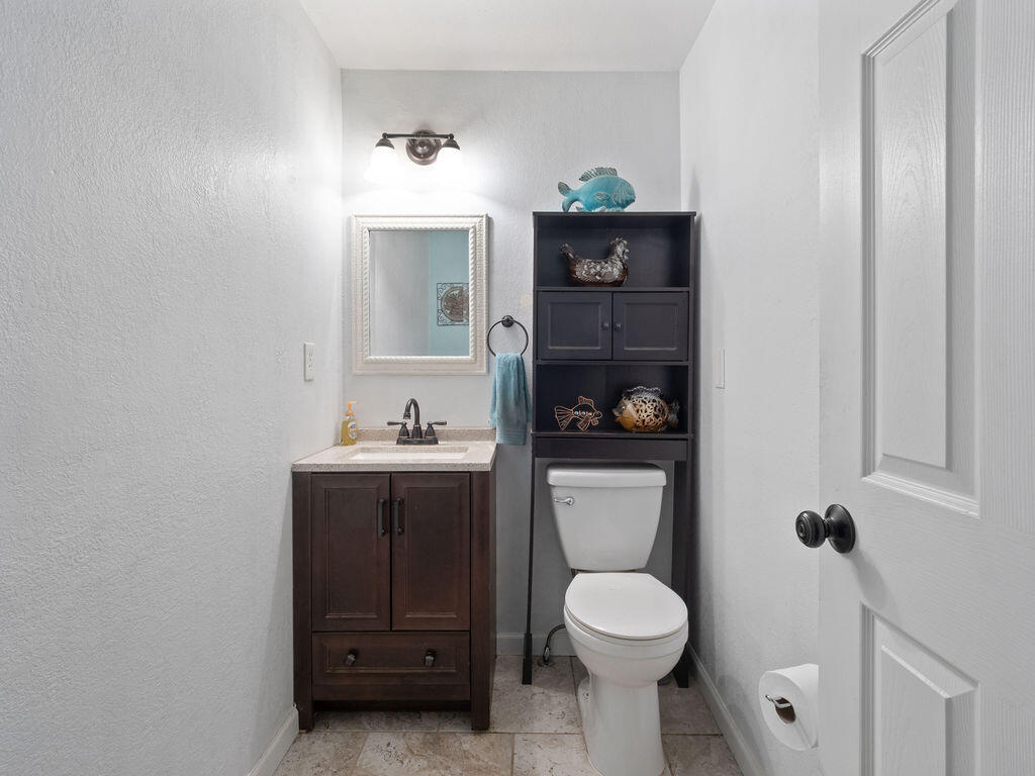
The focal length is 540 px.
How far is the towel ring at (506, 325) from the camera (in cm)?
212.5
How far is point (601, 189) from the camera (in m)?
1.97
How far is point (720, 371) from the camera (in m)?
1.73
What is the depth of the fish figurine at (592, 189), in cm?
202.0
